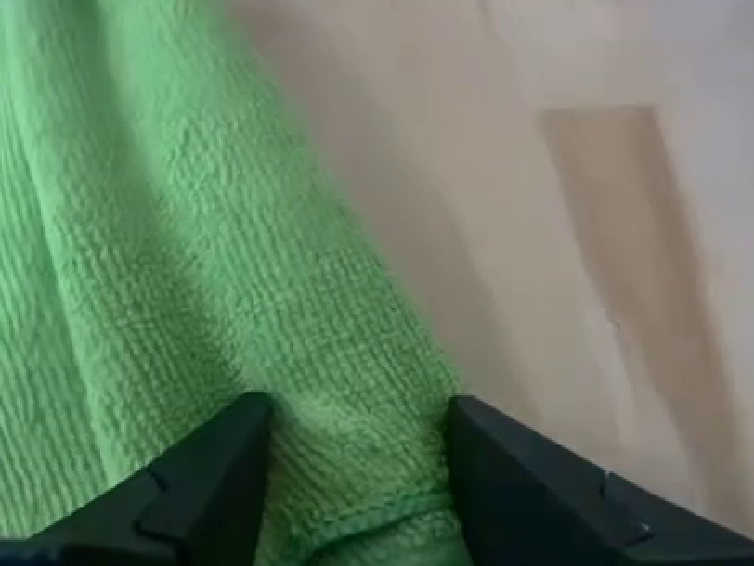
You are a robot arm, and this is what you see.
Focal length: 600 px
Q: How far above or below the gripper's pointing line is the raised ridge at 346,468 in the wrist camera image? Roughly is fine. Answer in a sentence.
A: Relative to where the jaws point in the wrist view, the raised ridge at 346,468 is 2 mm down.
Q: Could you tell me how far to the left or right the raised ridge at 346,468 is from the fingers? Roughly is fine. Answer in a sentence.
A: With respect to the gripper tips, the lateral displacement of the raised ridge at 346,468 is 4 mm left.
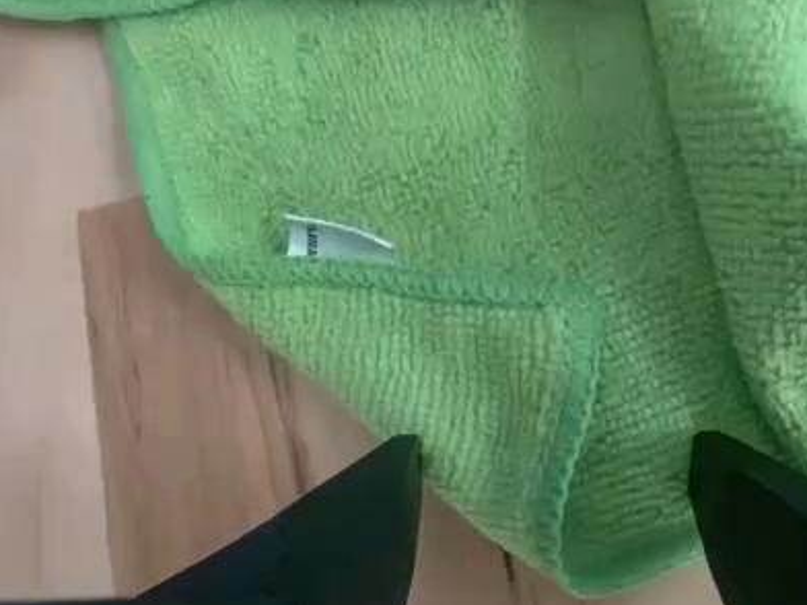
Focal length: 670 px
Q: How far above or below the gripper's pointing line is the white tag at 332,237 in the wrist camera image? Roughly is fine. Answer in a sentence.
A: Relative to where the jaws point in the wrist view, the white tag at 332,237 is 33 mm up.
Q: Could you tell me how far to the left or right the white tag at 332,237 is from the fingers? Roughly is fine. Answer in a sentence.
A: With respect to the gripper tips, the lateral displacement of the white tag at 332,237 is 39 mm left.
